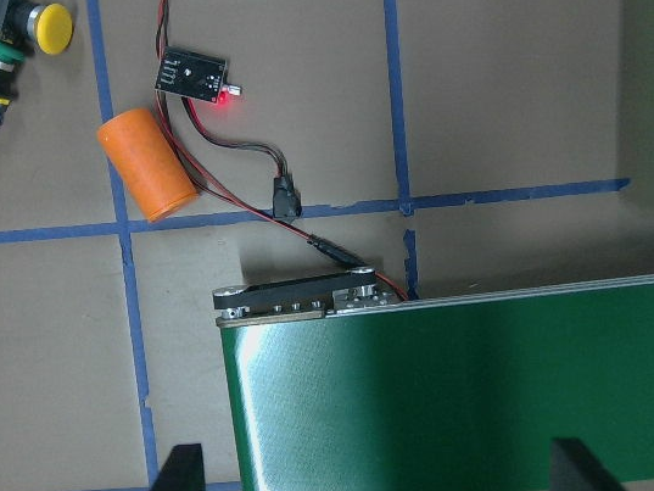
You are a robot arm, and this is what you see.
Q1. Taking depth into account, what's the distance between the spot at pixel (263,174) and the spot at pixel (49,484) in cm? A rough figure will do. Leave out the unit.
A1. 33

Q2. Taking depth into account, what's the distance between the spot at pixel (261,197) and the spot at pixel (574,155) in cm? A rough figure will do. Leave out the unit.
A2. 25

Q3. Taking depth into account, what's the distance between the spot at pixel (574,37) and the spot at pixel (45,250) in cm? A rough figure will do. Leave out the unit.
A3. 45

